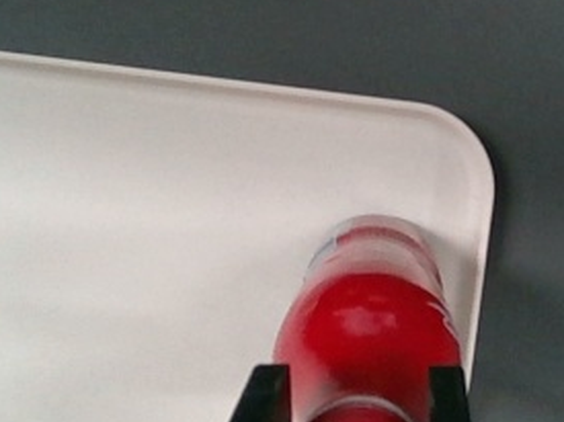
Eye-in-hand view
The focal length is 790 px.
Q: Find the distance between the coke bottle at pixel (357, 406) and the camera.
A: 5.7 inches.
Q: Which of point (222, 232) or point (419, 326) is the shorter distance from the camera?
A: Point (419, 326).
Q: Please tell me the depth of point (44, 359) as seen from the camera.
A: 14.1 inches.
